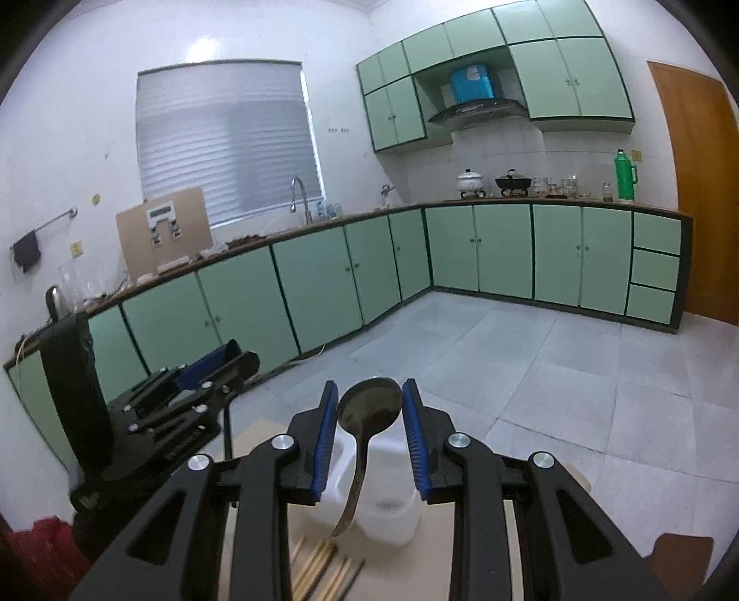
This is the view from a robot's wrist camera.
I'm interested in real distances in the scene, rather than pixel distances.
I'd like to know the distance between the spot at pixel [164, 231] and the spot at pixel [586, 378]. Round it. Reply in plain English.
That's roughly 228 cm.
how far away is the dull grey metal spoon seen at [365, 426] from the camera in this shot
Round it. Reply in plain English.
About 11 cm from the camera.
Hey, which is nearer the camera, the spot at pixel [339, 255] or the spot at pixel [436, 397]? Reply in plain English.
It looks like the spot at pixel [436, 397] is nearer.
